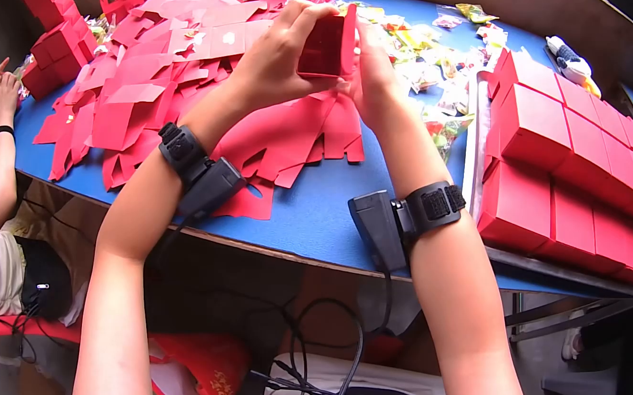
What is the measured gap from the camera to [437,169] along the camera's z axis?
233 mm

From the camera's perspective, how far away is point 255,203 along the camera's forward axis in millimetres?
302

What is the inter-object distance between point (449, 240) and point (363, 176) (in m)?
0.128

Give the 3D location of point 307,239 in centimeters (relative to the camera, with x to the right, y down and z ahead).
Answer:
(-0.9, 4.1, 28.3)

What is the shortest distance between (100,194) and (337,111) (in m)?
0.333

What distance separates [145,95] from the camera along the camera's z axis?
0.326 m

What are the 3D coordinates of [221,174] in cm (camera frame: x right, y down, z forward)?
(-9.0, -2.1, 26.9)

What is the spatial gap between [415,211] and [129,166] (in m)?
0.333

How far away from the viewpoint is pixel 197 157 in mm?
268

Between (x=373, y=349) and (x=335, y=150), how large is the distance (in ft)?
1.426

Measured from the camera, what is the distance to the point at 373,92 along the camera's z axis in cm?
25.8

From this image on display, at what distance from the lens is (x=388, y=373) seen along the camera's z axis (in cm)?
46.0

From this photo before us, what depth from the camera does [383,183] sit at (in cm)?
31.2

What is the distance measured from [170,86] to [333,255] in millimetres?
295

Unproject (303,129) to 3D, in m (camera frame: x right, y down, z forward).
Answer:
(-0.015, -0.076, 0.325)

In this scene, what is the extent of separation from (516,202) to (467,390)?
0.175 meters

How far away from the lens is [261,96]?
0.268m

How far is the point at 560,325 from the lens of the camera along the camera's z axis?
0.862m
